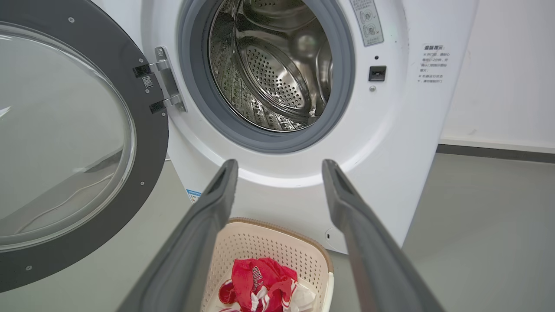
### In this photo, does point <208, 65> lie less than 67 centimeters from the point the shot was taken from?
yep

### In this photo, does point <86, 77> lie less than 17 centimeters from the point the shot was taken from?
nope

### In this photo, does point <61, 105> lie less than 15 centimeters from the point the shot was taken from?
nope

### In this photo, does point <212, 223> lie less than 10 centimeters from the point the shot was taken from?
yep

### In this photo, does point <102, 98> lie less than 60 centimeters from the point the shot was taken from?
yep

